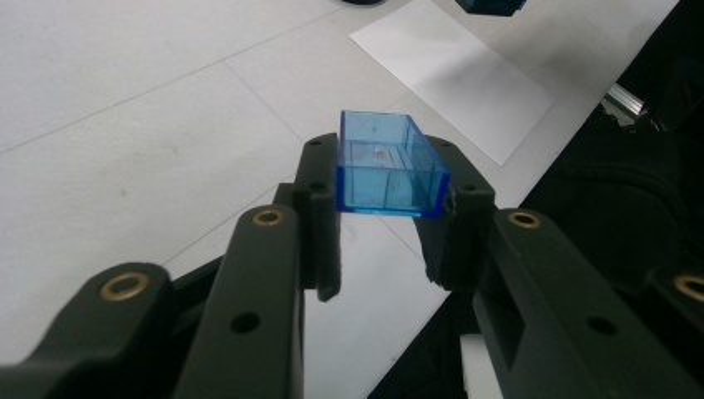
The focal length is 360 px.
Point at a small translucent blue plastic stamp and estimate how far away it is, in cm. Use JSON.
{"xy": [392, 168], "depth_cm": 9.3}
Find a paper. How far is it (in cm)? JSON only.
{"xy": [477, 90], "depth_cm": 28.2}
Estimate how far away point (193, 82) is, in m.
0.217
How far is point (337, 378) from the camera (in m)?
0.162
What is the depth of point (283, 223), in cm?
7.9
